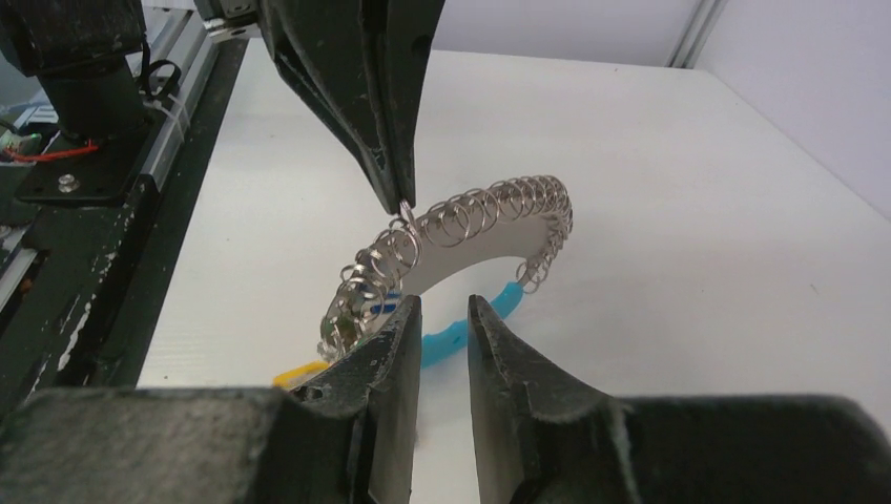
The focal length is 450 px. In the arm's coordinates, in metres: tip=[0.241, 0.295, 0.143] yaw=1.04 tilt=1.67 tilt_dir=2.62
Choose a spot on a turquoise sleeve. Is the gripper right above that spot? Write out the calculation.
Turquoise sleeve: at (443, 341)
Going straight down, the gripper lands at: (416, 461)
Gap right in the picture ~ 0.015 m
Gap up in the picture ~ 0.076 m
Picture right, in the arm's axes = (cos(yaw), sin(yaw)) = (cos(1.04), sin(1.04)) = (0.506, 0.862)
Picture up, in the arm's axes = (-sin(yaw), cos(yaw)) = (-0.862, 0.506)
Move = gap right * picture right + gap up * picture up = 0.015 * (0.506, 0.862) + 0.076 * (-0.862, 0.506) = (-0.058, 0.051) m
Goal = tip + move = (0.241, 0.295) + (-0.058, 0.051) = (0.183, 0.346) m
Distance to move = sqrt((-0.058)**2 + 0.051**2) = 0.077 m
Lined up (within 0.02 m)? 0.077 >= 0.02, so no
